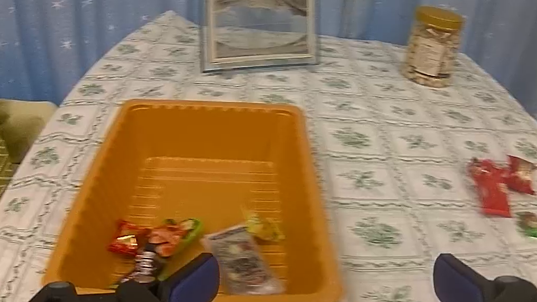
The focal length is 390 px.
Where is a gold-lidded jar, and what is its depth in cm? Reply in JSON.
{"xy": [433, 48], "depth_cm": 69.5}
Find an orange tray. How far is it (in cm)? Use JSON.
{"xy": [289, 172], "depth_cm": 40.8}
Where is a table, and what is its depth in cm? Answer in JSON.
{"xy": [390, 126], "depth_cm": 58.3}
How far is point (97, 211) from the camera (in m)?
0.300
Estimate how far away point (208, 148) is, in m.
0.450
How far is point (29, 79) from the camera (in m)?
0.912
